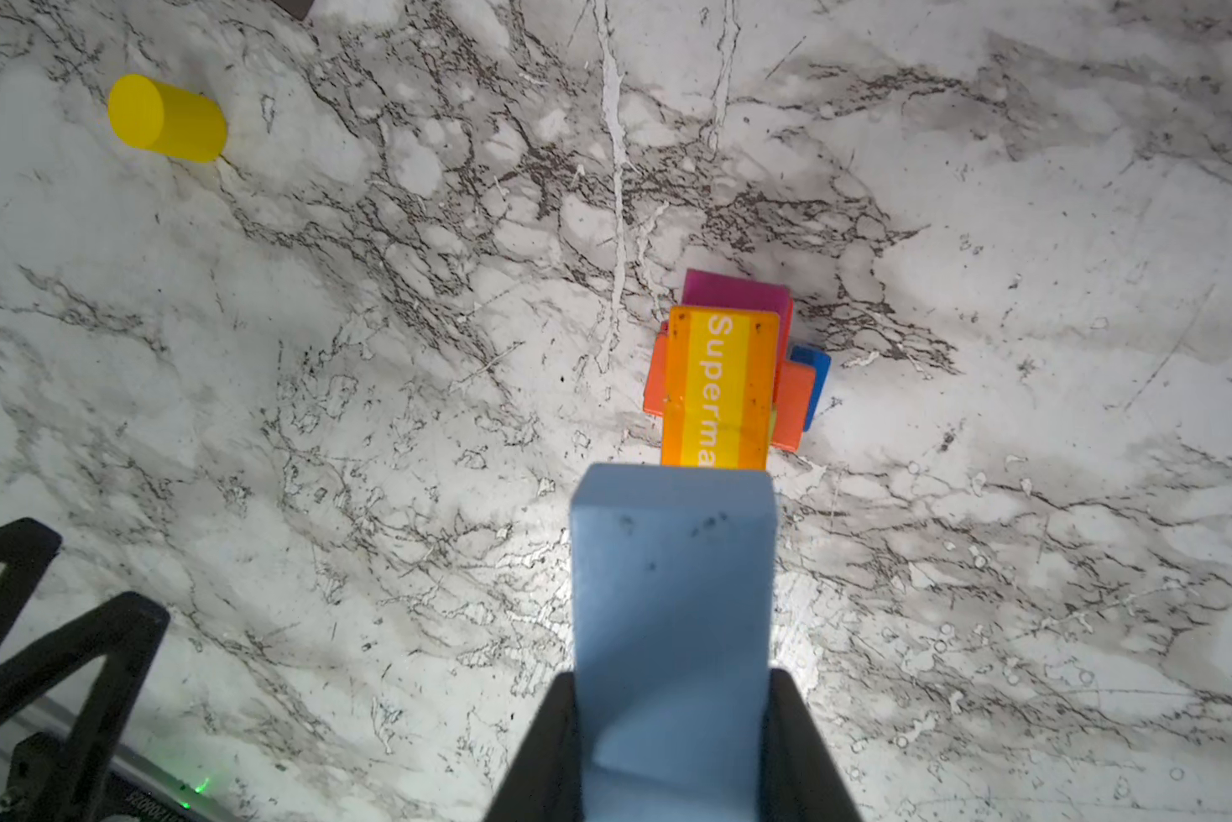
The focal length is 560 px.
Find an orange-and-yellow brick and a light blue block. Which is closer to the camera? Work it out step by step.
Orange-and-yellow brick: at (723, 379), depth ~ 14.4 cm
Light blue block: at (670, 597), depth ~ 7.9 cm
Comparison: 7.9 < 14.4
Closer to the camera: light blue block
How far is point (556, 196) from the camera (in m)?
0.255
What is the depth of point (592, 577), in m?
0.080
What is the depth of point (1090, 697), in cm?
24.2
